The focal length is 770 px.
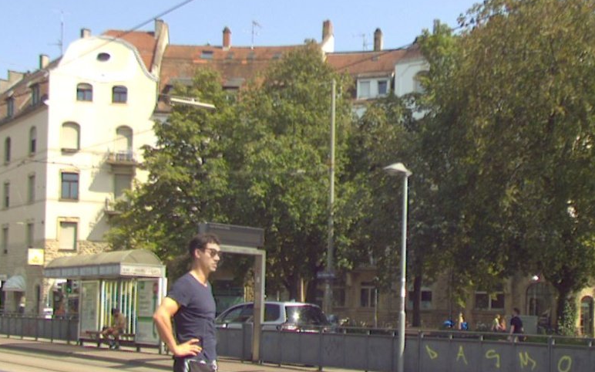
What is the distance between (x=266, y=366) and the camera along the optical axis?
17832 millimetres

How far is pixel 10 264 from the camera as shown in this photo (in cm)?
5923

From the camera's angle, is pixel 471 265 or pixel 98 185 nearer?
pixel 471 265

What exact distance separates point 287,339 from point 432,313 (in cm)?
3153

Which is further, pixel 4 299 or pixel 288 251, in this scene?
pixel 4 299

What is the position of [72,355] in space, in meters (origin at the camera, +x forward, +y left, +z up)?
(25.93, 7.61, -5.58)

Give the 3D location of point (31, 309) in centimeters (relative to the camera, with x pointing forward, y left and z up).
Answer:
(5529, 1906, -867)

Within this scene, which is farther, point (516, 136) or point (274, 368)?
point (516, 136)

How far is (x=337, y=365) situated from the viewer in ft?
52.2

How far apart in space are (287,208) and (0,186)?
3626cm

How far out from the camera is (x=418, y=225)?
83.7ft

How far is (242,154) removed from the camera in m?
35.7

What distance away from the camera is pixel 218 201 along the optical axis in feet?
111

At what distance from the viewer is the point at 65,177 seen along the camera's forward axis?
55525mm

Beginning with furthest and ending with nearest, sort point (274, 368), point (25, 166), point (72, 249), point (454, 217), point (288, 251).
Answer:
1. point (25, 166)
2. point (72, 249)
3. point (288, 251)
4. point (454, 217)
5. point (274, 368)

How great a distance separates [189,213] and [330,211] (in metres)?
12.3

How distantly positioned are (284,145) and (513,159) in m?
13.1

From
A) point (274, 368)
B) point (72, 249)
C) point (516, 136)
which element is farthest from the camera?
point (72, 249)

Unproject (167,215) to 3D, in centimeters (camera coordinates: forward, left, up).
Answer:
(4320, 718, -168)

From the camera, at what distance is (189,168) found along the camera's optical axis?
40636 mm

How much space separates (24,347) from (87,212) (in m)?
27.0

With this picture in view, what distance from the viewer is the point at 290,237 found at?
3145 cm

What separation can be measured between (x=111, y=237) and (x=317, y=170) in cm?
2499
